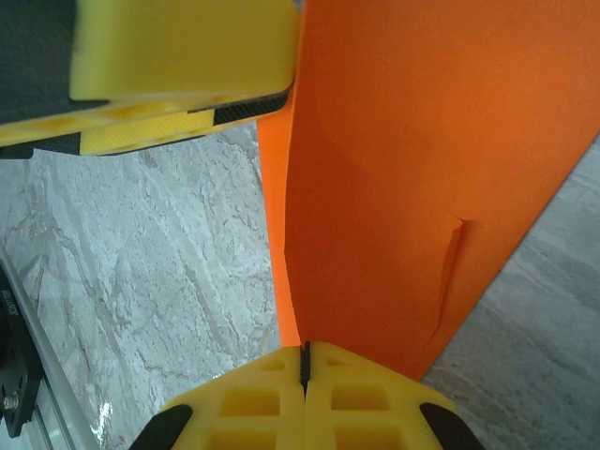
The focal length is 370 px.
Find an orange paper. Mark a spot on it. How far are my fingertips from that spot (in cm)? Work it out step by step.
Where the fingertips would meet: at (305, 364), depth ~ 9.3 cm
Orange paper: at (442, 117), depth ~ 8.9 cm
Ahead = object depth - fingertip depth = 8.9 - 9.3 = -0.4 cm
Right of the fingertips ~ 3.4 cm
Down from the fingertips ~ -6.2 cm
Total distance = sqrt(ahead**2 + right**2 + down**2) = sqrt((-0.4)**2 + 3.4**2 + (-6.2)**2) = 7.1 cm
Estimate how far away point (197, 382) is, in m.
0.156
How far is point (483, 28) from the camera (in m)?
0.083
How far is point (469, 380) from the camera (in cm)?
8.7
